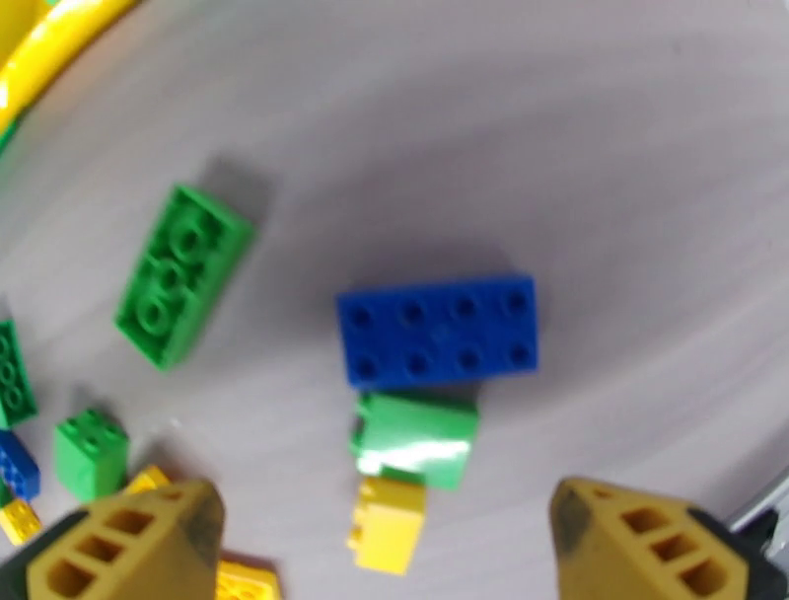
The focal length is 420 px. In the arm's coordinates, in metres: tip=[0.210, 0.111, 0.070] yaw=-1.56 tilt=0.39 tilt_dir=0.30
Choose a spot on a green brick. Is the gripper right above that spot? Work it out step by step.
Green brick: at (415, 438)
Spot straight below the gripper: (412, 435)
Gap right in the picture ~ 0.001 m
Gap up in the picture ~ -0.001 m
Picture right, in the arm's axes = (cos(yaw), sin(yaw)) = (cos(-1.56), sin(-1.56)) = (0.011, -1.000)
Picture up, in the arm's axes = (-sin(yaw), cos(yaw)) = (1.000, 0.011)
Move = gap right * picture right + gap up * picture up = 0.001 * (0.011, -1.000) + (-0.001) * (1.000, 0.011) = (-0.001, -0.001) m
Target = tip + move = (0.210, 0.111) + (-0.001, -0.001) = (0.209, 0.110) m
Length of the move = sqrt((-0.001)**2 + (-0.001)**2) = 0.001 m
Lined up (within 0.02 m)? 0.001 < 0.02, so yes
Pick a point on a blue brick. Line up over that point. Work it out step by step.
Blue brick: at (438, 331)
Spot straight below the gripper: (412, 435)
Gap right in the picture ~ 0.008 m
Gap up in the picture ~ 0.037 m
Picture right, in the arm's axes = (cos(yaw), sin(yaw)) = (cos(-1.56), sin(-1.56)) = (0.011, -1.000)
Picture up, in the arm's axes = (-sin(yaw), cos(yaw)) = (1.000, 0.011)
Move = gap right * picture right + gap up * picture up = 0.008 * (0.011, -1.000) + 0.037 * (1.000, 0.011) = (0.037, -0.008) m
Target = tip + move = (0.210, 0.111) + (0.037, -0.008) = (0.247, 0.103) m
Length of the move = sqrt(0.037**2 + (-0.008)**2) = 0.038 m
Lined up already (within 0.02 m)? 0.038 >= 0.02, so no
